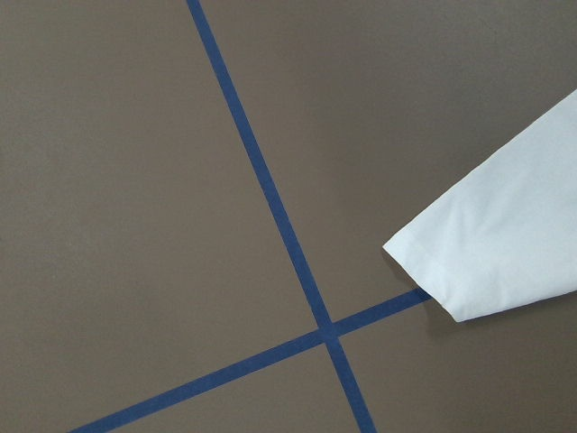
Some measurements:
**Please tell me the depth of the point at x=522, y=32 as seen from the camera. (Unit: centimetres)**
31.3

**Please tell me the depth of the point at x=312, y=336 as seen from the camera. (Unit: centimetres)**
28.7

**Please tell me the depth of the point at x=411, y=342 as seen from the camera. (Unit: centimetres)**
28.1

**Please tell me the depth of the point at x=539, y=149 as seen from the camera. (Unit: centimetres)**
29.5

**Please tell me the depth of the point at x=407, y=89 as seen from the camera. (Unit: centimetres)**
31.3

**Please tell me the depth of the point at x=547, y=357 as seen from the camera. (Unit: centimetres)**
27.2

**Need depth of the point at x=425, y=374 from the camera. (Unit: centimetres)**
27.6

